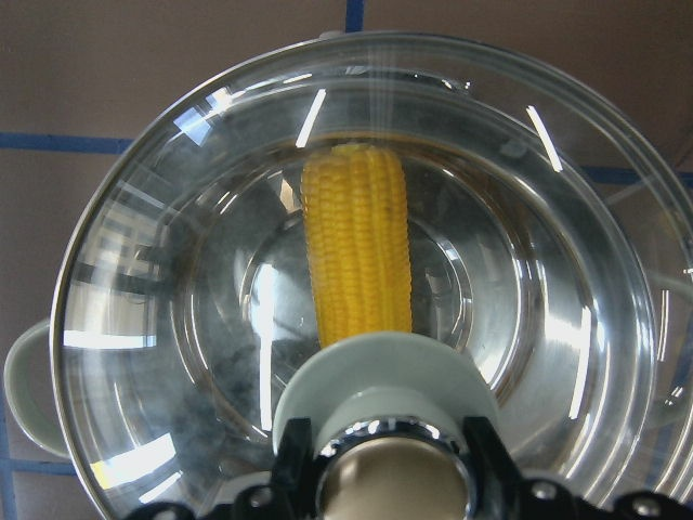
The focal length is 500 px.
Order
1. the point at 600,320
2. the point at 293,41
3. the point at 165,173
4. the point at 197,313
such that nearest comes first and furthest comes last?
the point at 165,173 < the point at 600,320 < the point at 197,313 < the point at 293,41

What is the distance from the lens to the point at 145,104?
305 millimetres

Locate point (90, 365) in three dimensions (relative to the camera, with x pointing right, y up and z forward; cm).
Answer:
(-10.3, -4.3, 19.7)

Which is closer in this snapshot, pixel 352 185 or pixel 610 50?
pixel 352 185

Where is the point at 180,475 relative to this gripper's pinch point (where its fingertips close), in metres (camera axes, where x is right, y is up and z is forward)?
(-0.087, -0.036, 0.061)

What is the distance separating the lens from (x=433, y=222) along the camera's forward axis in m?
0.285

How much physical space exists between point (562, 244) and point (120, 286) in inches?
7.37

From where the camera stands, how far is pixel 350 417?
0.136 meters

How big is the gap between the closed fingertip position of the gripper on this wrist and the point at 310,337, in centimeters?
13.5

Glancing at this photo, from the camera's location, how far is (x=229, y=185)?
22.6cm

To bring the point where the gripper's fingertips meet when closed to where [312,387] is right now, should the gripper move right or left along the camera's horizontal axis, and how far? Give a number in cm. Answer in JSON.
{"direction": "left", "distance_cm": 2.3}

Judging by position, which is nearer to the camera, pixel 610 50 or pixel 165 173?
pixel 165 173

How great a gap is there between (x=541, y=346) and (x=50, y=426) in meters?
0.246

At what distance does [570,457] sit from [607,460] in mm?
16

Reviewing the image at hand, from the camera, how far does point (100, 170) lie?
0.316 meters

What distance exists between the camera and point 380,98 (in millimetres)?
192

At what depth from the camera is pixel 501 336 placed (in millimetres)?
288

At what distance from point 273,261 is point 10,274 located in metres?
0.190

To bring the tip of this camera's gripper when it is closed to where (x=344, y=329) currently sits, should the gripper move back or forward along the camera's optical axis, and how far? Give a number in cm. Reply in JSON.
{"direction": "forward", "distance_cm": 8.0}

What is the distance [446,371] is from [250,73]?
12.6cm

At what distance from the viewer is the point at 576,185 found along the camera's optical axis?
0.636 ft

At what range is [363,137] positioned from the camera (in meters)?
0.215

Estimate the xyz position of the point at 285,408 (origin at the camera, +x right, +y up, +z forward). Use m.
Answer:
(-0.021, -0.047, 0.154)

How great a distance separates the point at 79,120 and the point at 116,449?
0.677ft

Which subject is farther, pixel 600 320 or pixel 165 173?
pixel 600 320

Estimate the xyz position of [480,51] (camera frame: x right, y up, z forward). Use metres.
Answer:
(0.046, 0.075, 0.183)

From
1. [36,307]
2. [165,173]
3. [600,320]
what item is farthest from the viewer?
[36,307]
